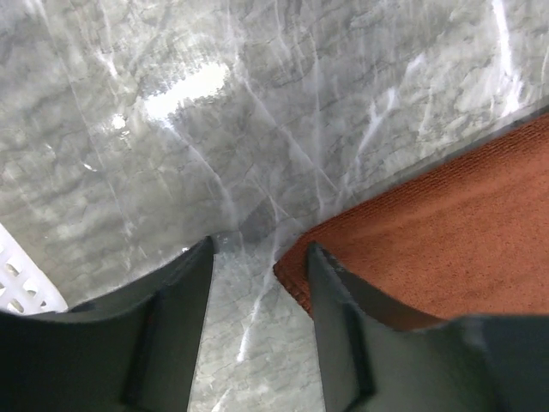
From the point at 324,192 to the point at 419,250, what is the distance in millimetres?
55

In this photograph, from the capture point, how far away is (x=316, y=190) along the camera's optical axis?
0.145m

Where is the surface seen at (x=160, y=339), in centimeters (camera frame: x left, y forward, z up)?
(2.8, 8.2, -3.2)

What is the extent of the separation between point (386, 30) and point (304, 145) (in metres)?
0.051

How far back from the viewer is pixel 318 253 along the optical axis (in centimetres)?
12.6

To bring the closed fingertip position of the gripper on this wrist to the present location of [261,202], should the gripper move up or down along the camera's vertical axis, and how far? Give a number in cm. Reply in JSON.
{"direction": "up", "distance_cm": 2.0}

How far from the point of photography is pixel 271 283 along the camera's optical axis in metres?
0.163

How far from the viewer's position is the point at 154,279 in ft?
0.318

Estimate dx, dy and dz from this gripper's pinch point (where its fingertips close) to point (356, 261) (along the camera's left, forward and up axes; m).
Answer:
(-0.045, 0.009, -0.007)

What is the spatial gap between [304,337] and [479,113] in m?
0.134

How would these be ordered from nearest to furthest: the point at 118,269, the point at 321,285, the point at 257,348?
the point at 321,285 < the point at 118,269 < the point at 257,348

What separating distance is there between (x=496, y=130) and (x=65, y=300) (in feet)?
0.685

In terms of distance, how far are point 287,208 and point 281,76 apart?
0.177ft

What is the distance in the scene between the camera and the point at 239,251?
155 mm

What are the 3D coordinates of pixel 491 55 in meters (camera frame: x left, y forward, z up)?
(-0.083, 0.126, 0.058)

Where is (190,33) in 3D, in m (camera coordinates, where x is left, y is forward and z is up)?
(0.029, 0.118, 0.062)

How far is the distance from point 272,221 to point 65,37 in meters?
0.103

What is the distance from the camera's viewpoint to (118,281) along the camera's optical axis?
0.500 feet

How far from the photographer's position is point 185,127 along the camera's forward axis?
13.1 centimetres

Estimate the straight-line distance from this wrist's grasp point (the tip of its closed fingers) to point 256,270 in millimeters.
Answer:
16

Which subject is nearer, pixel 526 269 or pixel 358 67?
pixel 358 67

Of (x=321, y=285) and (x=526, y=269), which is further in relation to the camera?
(x=526, y=269)

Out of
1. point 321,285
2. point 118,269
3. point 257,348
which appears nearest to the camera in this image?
point 321,285

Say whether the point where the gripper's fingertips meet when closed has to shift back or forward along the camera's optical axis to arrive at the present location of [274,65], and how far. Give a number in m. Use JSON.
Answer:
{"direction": "back", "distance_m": 0.026}

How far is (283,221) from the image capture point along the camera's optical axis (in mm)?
150

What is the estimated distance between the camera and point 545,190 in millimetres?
146

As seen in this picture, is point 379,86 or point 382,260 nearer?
point 379,86
